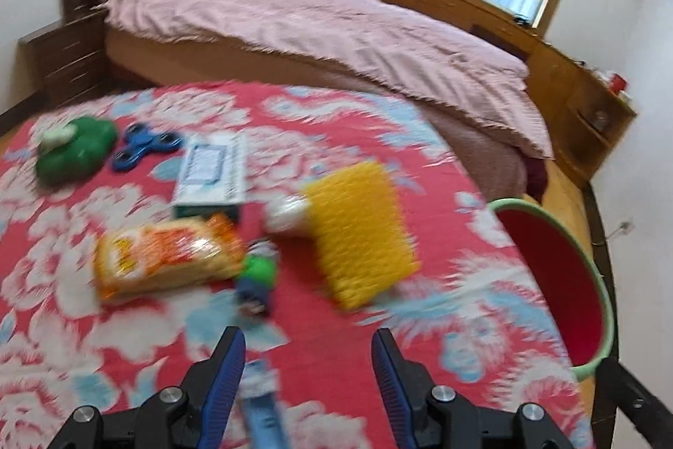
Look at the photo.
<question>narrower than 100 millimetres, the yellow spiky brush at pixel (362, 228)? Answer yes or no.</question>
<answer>yes</answer>
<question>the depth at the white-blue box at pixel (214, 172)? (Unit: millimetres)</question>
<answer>220 millimetres</answer>
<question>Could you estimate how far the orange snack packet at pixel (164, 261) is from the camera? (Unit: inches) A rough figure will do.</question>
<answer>7 inches</answer>
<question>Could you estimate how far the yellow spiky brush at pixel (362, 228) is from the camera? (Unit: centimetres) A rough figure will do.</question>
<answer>19 centimetres</answer>
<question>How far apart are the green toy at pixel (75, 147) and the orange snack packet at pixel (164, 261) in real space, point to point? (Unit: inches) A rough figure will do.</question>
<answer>6 inches</answer>
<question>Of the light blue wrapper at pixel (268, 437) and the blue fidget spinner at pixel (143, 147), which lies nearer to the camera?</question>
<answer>the light blue wrapper</answer>
